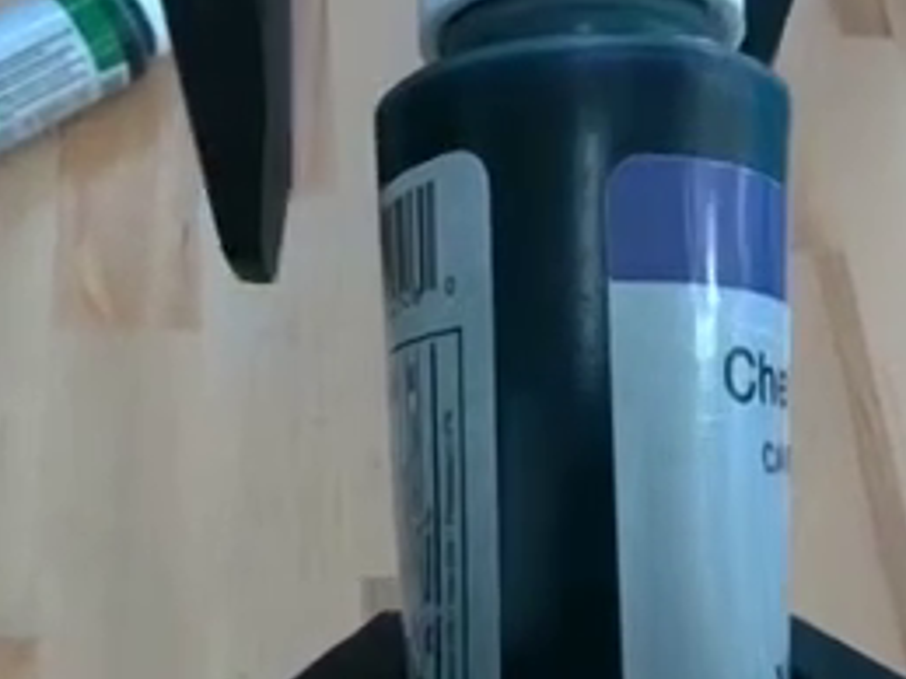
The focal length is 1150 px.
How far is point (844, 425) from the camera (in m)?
0.374
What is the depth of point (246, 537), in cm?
32.5
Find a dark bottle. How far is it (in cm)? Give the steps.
Position in the image: (582, 138)
Edges: (398, 483), (786, 477)
Span in pixels = √((786 - 398)² + (483 - 477)²) = 388 px
Real span ≈ 2.9 cm
Distance from the camera = focal length · real span / span in pixels = 1150 · 2.9 / 388 = 8.6 cm
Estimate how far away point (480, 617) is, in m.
0.081
